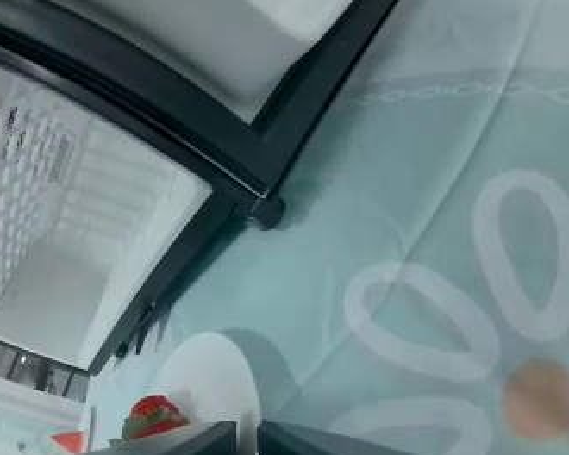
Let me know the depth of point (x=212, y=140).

Roughly 12.7 centimeters from the viewpoint.

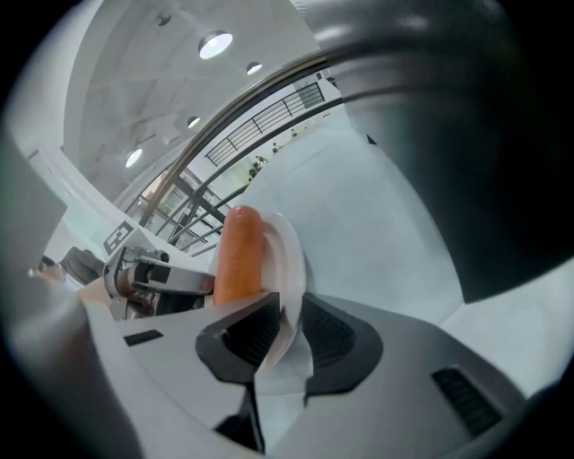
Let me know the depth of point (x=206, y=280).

Roughly 13.3 centimeters from the viewpoint.

